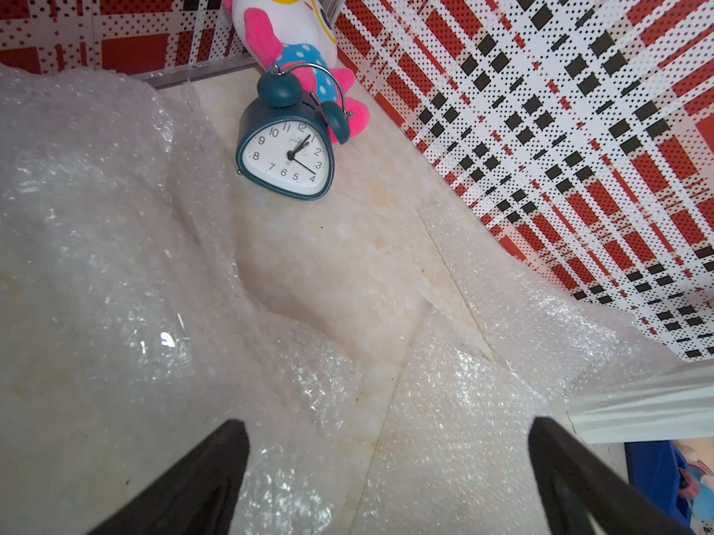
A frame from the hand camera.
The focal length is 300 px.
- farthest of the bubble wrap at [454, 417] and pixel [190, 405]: The bubble wrap at [454, 417]
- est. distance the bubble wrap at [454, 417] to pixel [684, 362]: 33.1 cm
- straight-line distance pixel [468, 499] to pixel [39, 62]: 50.8 cm
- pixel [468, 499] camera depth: 28.3 cm
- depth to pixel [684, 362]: 35.6 cm
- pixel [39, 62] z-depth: 26.0 cm
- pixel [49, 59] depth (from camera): 26.4 cm
